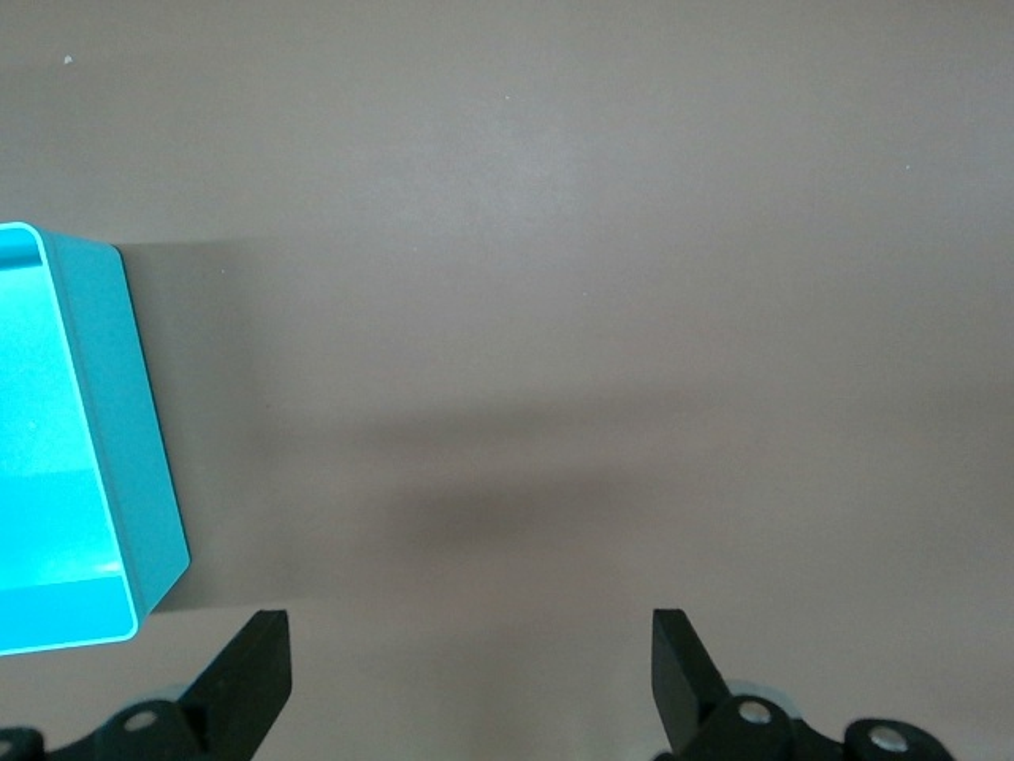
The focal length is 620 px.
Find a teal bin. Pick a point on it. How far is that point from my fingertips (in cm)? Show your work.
Where the fingertips would meet: at (473, 619), depth ≈ 16.4 cm
Teal bin: at (92, 546), depth ≈ 56.7 cm
Forward = object depth - fingertip depth = 56.7 - 16.4 = 40.3 cm
Right of the fingertips ≈ -38.0 cm
Down from the fingertips ≈ 8.6 cm
Total distance = √(forward² + right² + down²) = √(40.3² + (-38.0)² + 8.6²) = 56.1 cm
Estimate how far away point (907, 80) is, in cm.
50.0
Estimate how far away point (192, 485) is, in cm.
56.2
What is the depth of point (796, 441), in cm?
55.7
